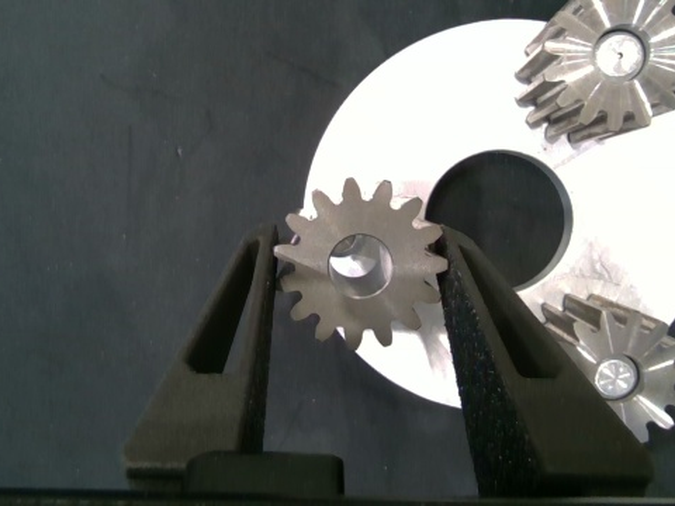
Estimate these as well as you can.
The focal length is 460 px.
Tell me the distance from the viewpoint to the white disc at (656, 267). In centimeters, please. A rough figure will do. 16 centimeters
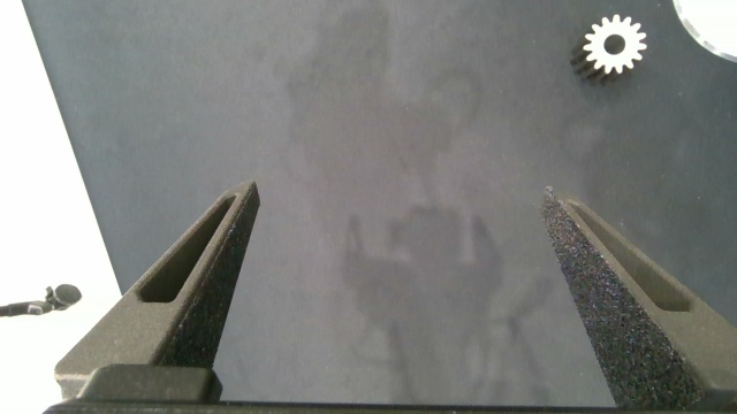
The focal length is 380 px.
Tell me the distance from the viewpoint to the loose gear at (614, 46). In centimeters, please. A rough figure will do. 28 centimeters
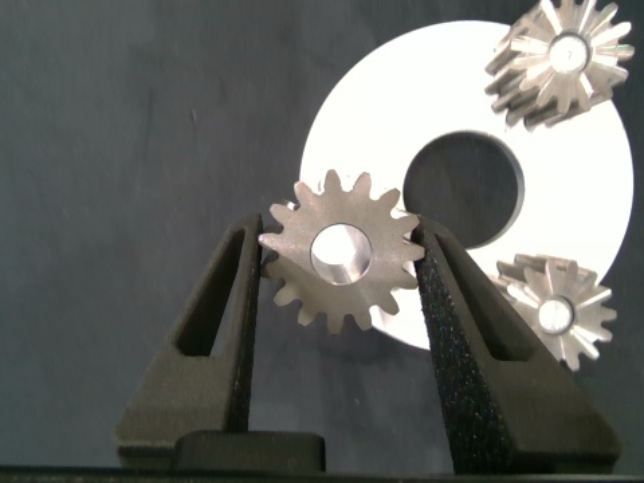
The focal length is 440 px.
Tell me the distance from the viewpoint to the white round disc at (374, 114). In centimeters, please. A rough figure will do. 18 centimeters
